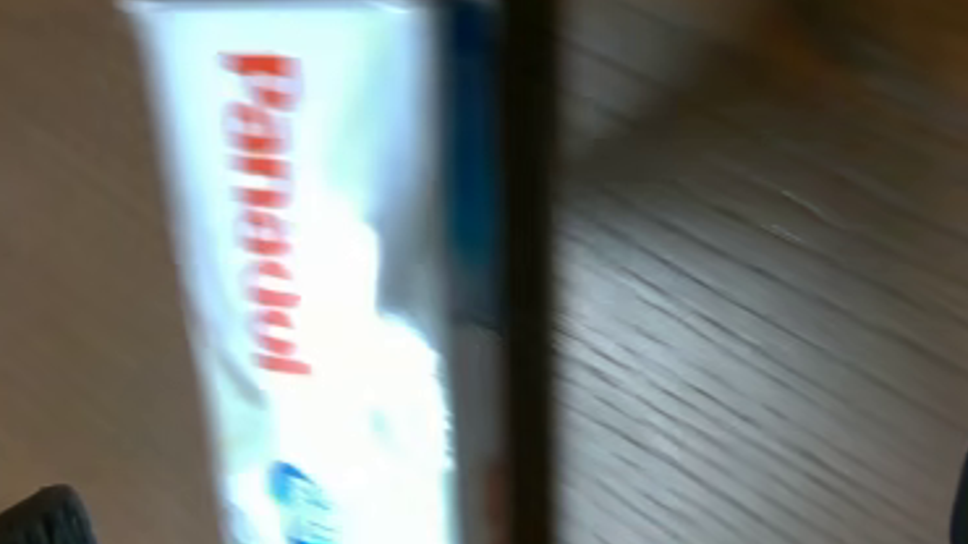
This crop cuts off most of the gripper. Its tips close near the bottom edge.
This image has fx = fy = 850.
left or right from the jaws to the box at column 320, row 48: Left
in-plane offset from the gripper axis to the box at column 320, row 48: Left 2.3 centimetres and up 4.7 centimetres
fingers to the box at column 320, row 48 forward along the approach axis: 3.6 centimetres
